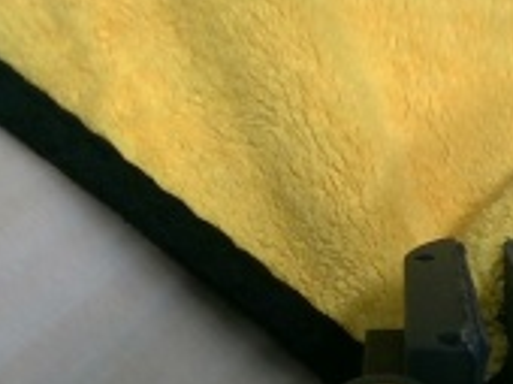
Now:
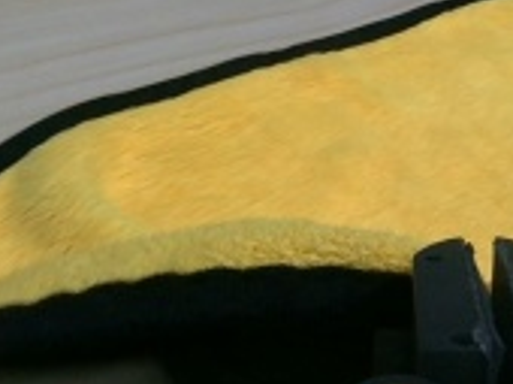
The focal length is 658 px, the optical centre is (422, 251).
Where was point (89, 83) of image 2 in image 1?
out of view
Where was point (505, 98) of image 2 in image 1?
out of view
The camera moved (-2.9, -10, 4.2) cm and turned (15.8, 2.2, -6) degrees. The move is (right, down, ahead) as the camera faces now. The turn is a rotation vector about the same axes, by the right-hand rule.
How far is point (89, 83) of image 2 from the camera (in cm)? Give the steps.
Same point in image 1: out of view, so can't triangulate
Depth by eye ≈ 21.1 cm
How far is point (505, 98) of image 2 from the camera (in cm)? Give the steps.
Same point in image 1: out of view, so can't triangulate
Depth by eye ≈ 28.4 cm
